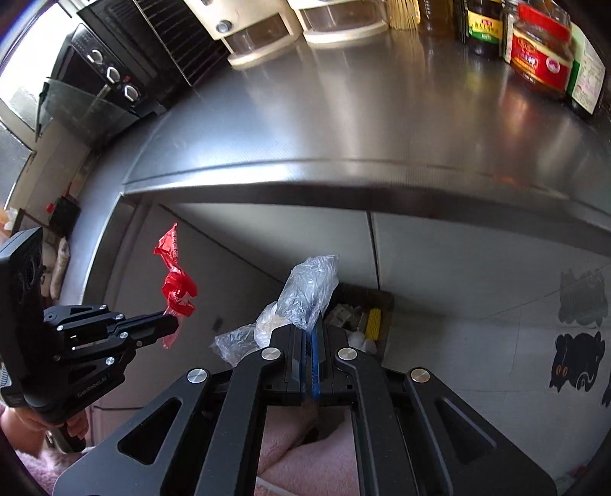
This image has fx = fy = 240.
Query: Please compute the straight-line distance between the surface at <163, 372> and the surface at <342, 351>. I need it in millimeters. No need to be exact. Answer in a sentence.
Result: Measured in 3D, the distance from the surface at <163, 372> to the surface at <342, 351> is 524 mm.
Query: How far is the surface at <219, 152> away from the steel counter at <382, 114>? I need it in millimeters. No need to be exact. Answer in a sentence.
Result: Measured point to point, the surface at <219, 152> and the steel counter at <382, 114> are 158 mm apart.
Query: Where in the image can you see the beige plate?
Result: I don't see any beige plate in this image.
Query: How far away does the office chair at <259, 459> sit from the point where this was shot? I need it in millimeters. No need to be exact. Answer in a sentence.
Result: I don't see the office chair anywhere in the frame.
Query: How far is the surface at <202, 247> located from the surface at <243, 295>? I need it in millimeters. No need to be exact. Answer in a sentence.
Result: The surface at <202, 247> and the surface at <243, 295> sit about 222 mm from each other.
